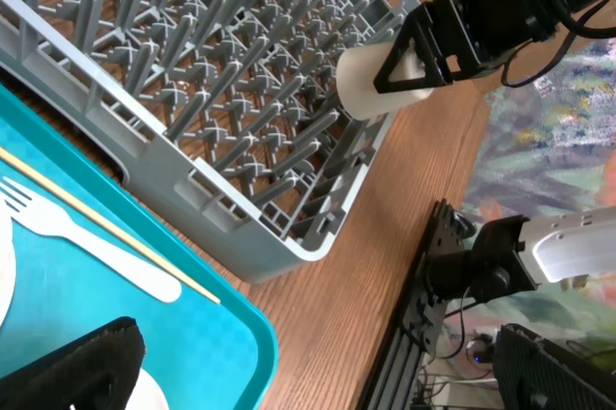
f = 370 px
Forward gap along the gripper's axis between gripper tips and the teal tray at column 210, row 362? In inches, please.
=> 6.6
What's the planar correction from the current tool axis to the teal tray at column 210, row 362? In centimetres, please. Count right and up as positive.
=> -9.9, -20.4
